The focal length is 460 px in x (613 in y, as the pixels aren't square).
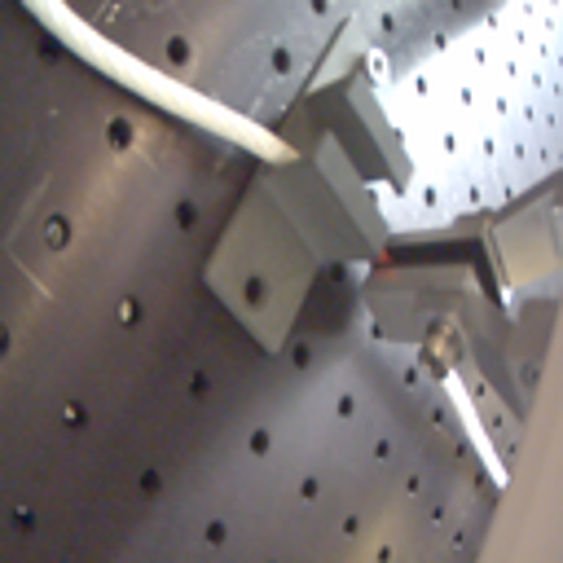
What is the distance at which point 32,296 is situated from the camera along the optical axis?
98mm

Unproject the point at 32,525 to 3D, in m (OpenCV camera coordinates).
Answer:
(-0.063, 0.045, 0.098)

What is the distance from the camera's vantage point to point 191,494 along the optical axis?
0.123 metres

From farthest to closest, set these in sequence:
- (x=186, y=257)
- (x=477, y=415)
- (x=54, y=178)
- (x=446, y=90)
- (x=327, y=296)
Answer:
(x=477, y=415) → (x=446, y=90) → (x=327, y=296) → (x=186, y=257) → (x=54, y=178)

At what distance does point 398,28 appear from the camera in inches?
6.55

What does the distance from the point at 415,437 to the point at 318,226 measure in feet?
0.288

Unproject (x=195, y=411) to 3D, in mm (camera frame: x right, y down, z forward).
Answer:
(-25, 26, 123)

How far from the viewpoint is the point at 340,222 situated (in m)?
0.121

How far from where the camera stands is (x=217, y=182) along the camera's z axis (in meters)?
0.125

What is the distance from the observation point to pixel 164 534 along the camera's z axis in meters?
0.118

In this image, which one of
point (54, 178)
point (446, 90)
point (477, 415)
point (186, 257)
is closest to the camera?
point (54, 178)

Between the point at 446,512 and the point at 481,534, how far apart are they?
4.1 cm

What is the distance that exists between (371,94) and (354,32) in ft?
0.122

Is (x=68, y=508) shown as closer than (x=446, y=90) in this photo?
Yes

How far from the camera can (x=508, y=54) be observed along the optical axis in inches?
8.61

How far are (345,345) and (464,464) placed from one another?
92 millimetres

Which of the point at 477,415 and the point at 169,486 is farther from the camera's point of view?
the point at 477,415

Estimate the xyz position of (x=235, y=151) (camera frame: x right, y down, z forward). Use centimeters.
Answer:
(-1.4, -2.8, 12.8)

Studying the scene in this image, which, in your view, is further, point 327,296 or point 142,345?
point 327,296

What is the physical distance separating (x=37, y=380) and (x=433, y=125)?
6.24 inches

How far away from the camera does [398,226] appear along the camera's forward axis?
16.8 centimetres

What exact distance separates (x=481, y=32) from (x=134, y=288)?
0.617 feet

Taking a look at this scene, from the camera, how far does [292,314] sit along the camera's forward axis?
136 mm
